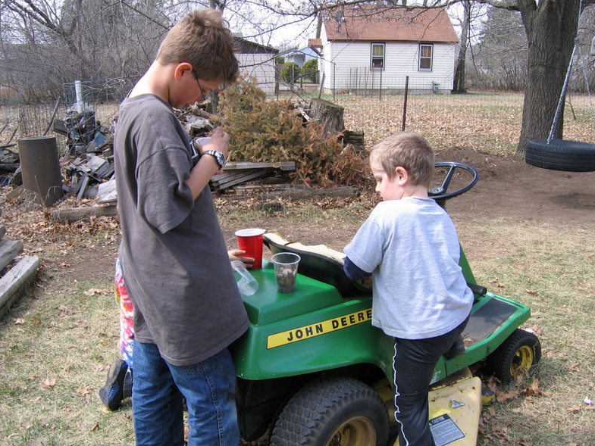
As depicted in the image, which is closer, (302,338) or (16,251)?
(302,338)

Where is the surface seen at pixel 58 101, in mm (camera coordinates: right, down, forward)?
(-5133, -2607, 10967)

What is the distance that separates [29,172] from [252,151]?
124 inches

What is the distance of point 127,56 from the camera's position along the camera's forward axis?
1161 cm

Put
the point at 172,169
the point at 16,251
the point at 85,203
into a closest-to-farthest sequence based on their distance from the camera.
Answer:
the point at 172,169 → the point at 16,251 → the point at 85,203

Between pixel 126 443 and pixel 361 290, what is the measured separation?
1.46 m

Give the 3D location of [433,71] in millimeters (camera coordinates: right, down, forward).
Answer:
(8631, -9642, 32394)

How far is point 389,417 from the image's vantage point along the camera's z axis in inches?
97.3

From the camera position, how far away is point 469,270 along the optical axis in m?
2.88

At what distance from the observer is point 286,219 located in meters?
6.73

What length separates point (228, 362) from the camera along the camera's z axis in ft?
6.06

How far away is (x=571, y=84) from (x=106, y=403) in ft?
89.8

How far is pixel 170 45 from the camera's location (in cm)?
161

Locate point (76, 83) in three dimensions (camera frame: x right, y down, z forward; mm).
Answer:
(-4572, -2891, 10575)

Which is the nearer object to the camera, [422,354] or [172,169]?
[172,169]

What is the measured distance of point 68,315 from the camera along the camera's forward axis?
13.3 ft

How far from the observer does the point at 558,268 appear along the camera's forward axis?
4908 millimetres

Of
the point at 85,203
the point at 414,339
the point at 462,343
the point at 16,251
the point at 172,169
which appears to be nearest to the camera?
the point at 172,169

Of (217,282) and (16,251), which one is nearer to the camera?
(217,282)

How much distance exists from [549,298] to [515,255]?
1121mm

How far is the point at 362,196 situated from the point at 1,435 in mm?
5670

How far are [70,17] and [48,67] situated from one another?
6.58 ft

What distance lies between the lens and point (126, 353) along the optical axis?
244 cm
